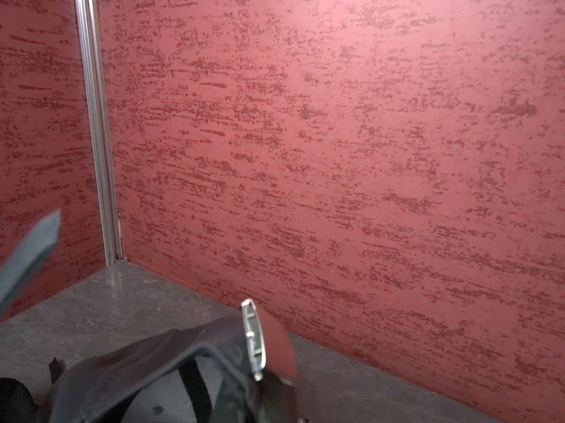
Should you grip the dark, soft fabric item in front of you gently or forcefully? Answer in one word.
Gently
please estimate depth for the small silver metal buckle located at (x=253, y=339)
83 mm
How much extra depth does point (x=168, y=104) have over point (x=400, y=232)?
119 mm
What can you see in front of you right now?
A dark fabric item with a silver metal piece near it is on a grey marbled surface, in front of mottled red walls with a vertical metal strip at the corner.
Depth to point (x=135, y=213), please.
764 mm
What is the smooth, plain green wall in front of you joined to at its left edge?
The wall is mottled red, not plain green; a metal strip is there.
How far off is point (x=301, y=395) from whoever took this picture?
504 mm
